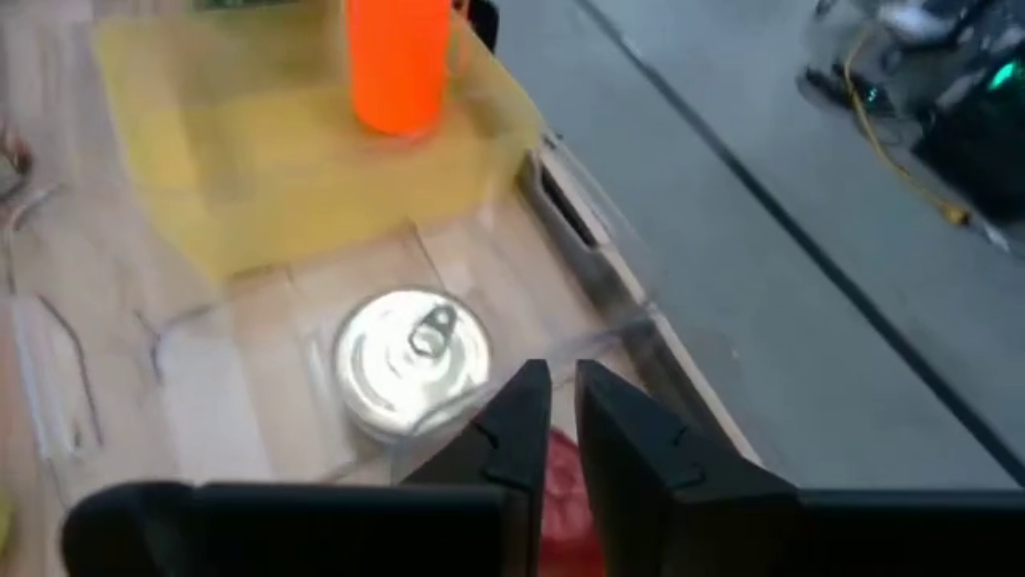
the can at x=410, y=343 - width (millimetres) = 81
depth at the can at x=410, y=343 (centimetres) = 28.1
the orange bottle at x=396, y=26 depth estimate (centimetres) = 34.9
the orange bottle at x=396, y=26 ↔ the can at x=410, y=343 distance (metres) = 0.219
